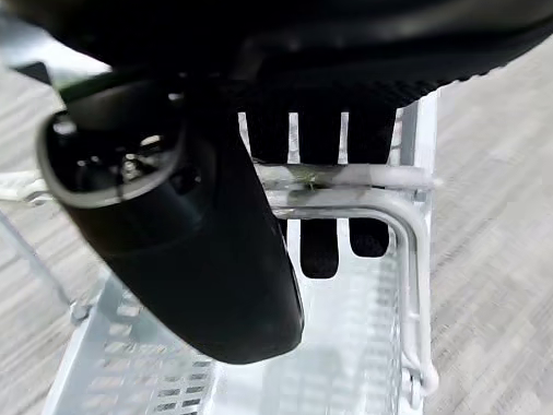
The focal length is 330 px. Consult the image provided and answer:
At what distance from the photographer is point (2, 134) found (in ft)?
3.147

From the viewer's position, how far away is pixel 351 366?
0.404 m

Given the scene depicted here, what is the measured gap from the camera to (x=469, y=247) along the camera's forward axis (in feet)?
2.046

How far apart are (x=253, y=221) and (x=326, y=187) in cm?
3.4

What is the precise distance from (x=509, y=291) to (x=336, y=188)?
2.124ft

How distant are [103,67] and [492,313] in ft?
2.239

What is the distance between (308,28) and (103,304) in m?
0.285

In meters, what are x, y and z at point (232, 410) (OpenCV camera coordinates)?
(-0.050, 0.229, 0.370)

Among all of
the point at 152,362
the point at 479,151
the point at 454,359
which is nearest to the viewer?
the point at 152,362

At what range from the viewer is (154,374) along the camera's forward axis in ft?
0.972

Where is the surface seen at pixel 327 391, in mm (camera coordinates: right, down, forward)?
(62, 226, 396)

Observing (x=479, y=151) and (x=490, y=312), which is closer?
(x=490, y=312)

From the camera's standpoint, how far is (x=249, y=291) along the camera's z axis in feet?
0.251

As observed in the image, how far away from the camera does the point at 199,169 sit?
6.0 centimetres

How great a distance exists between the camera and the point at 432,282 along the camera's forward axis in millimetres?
598

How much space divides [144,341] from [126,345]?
18 millimetres

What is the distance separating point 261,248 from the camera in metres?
0.075

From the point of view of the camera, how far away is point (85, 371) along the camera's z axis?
9.72 inches

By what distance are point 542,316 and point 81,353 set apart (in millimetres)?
683

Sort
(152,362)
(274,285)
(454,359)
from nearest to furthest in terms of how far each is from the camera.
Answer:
(274,285) → (152,362) → (454,359)

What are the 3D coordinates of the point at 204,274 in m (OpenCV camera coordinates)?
(-0.015, 0.014, 0.068)

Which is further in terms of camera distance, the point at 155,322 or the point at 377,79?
the point at 155,322

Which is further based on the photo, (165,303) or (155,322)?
(155,322)
